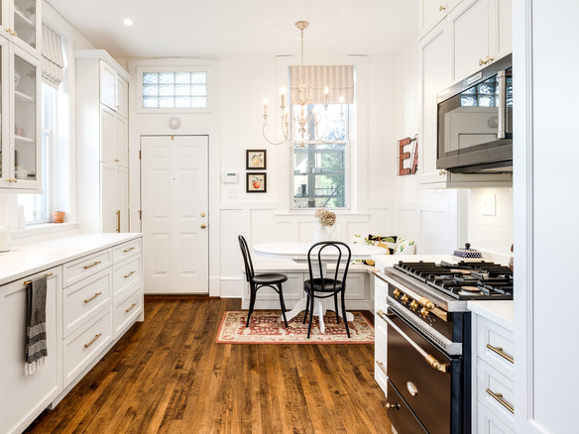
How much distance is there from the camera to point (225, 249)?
200 inches

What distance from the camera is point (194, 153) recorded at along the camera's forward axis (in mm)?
5070

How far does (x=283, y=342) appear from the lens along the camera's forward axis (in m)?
3.51

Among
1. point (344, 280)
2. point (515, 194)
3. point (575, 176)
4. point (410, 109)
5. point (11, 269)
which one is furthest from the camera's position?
point (410, 109)

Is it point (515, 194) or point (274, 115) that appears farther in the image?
point (274, 115)

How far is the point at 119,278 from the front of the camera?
10.8 ft

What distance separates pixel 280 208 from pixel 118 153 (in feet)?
6.85

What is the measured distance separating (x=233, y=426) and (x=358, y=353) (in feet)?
4.72

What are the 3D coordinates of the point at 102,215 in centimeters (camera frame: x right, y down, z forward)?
(-197, -2, 402)

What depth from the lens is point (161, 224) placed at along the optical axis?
16.6 feet

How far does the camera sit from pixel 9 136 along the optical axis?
91.2 inches

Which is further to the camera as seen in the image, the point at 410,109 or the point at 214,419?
the point at 410,109

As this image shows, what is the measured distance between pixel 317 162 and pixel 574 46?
440 cm

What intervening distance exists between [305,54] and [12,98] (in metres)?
3.59

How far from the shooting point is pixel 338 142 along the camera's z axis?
5.22 metres

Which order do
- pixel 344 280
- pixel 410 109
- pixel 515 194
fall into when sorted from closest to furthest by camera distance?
pixel 515 194, pixel 344 280, pixel 410 109

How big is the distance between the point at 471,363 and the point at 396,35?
159 inches

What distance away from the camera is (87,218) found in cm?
399

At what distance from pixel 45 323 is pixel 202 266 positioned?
10.1 ft

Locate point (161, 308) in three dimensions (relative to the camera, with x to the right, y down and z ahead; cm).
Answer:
(-152, 108, 456)

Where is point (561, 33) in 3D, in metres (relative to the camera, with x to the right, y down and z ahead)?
(0.58, -0.39, 0.90)

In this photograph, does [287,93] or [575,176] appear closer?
[575,176]

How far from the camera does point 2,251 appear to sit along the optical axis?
2.53 m
